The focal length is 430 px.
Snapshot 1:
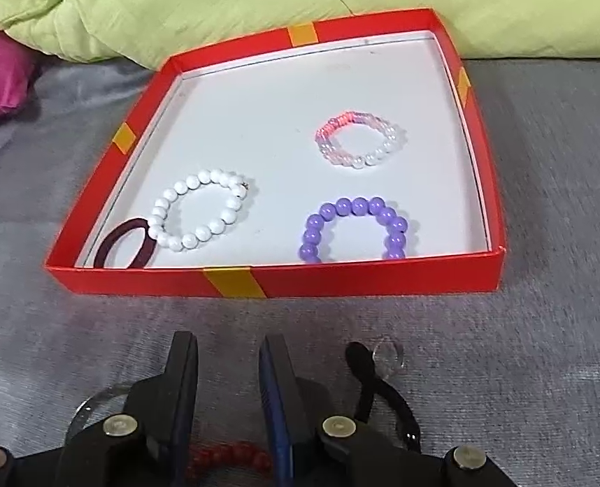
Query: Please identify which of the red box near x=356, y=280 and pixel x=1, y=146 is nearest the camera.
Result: red box near x=356, y=280
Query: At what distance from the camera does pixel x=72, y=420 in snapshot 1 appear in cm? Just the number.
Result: 18.6
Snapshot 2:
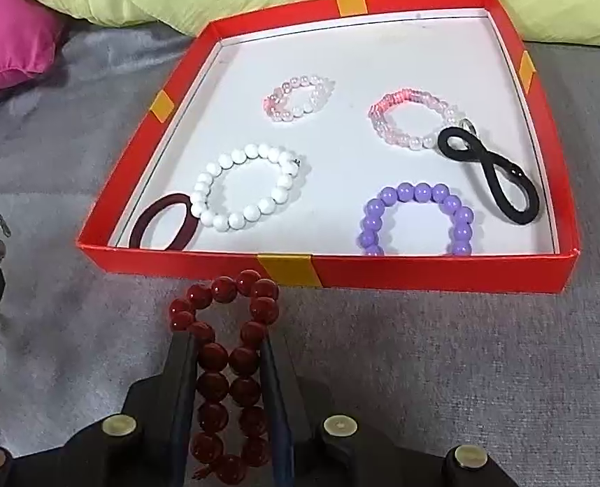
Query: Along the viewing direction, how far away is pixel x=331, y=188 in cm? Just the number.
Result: 23.7
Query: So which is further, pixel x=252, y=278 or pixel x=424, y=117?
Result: pixel x=424, y=117
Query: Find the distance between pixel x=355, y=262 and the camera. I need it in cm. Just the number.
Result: 17.9
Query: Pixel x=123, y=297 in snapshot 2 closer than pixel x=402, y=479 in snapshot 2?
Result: No
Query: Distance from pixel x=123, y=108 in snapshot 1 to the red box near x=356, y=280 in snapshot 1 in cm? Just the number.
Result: 35.7
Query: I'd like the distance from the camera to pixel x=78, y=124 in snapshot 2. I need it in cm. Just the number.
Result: 38.3
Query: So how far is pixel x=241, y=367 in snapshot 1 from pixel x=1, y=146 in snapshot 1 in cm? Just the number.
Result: 50.7
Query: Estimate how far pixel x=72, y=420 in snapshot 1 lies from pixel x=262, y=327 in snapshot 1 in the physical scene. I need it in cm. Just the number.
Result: 11.2
